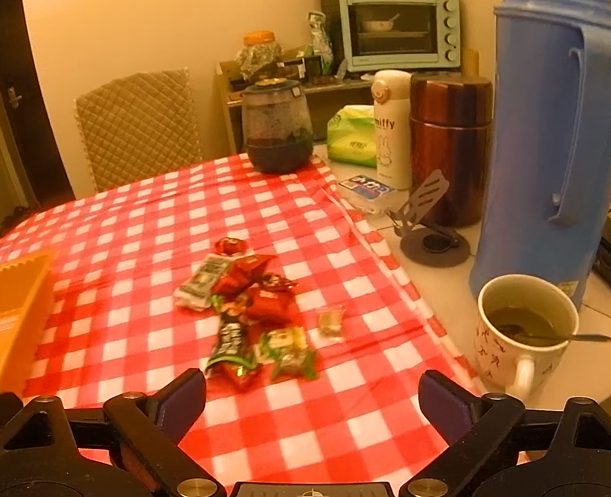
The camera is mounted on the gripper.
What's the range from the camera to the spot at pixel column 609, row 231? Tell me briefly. 0.389 m, roughly.
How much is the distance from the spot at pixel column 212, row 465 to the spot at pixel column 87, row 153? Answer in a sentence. It's about 1.309 m.
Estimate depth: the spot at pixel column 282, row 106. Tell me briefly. Depth: 0.661 m.
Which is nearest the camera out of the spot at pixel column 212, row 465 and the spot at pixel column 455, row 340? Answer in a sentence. Pretty sure it's the spot at pixel column 212, row 465.
